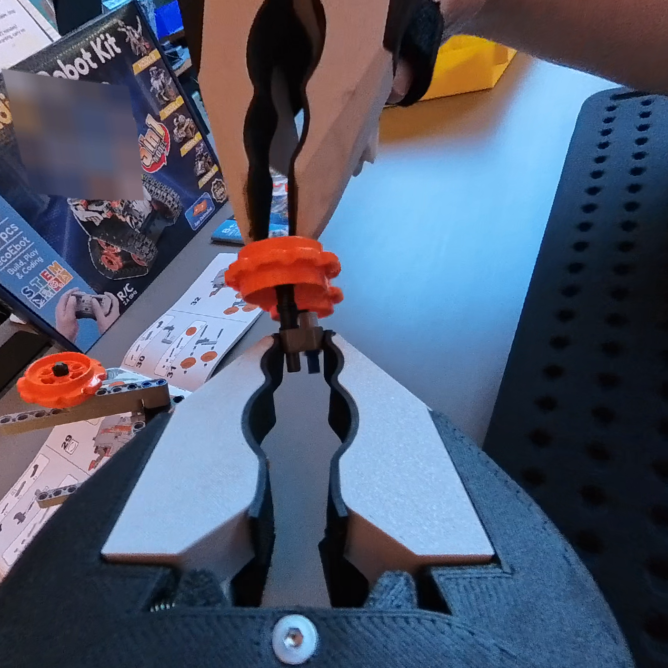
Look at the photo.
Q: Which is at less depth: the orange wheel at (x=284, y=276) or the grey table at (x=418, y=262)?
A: the orange wheel
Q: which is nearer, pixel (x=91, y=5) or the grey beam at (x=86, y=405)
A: the grey beam at (x=86, y=405)
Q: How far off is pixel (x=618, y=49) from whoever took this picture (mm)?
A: approximately 217 mm
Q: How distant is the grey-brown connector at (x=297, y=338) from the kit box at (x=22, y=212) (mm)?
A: approximately 380 mm
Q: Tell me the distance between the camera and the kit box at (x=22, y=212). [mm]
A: approximately 354 mm
